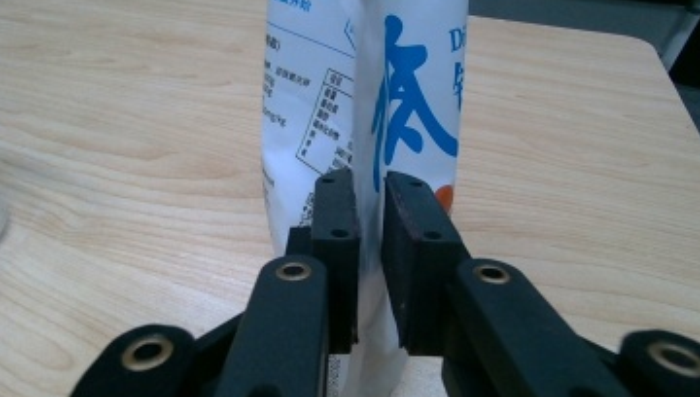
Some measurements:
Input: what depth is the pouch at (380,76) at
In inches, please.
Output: approx. 3.8in
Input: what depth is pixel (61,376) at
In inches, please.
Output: approx. 6.1in
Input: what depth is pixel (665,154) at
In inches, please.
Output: approx. 10.9in
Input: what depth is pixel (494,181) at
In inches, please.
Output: approx. 9.9in
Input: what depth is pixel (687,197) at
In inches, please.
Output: approx. 9.7in
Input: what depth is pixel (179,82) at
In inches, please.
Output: approx. 13.1in
